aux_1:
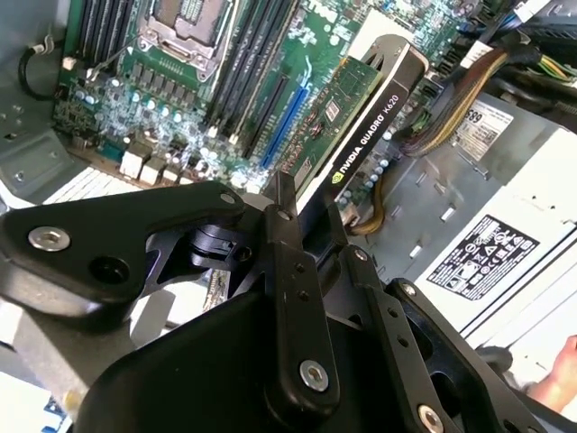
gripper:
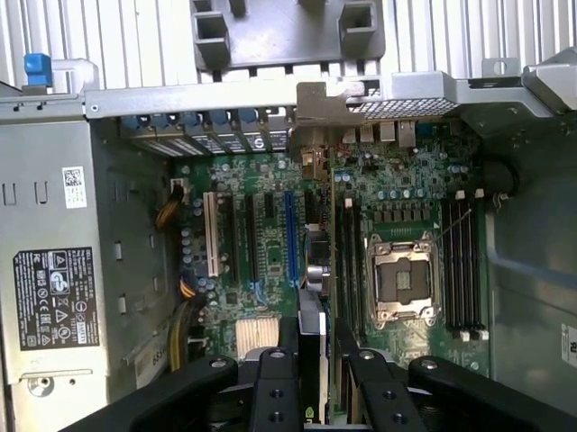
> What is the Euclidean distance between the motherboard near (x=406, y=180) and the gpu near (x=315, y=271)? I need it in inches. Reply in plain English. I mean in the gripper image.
About 9.3 inches apart.
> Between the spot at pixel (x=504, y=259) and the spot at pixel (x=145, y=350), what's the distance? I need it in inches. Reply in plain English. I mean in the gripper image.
I get 13.6 inches.
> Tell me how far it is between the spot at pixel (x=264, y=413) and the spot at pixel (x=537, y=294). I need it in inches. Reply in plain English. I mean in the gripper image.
I'd say 12.5 inches.
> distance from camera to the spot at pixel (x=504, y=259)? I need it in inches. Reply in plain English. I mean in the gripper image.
Close to 13.9 inches.
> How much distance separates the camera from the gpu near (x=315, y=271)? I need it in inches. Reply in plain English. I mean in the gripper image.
About 6.7 inches.
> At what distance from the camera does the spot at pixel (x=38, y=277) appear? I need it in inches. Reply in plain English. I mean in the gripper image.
Its depth is about 8.9 inches.
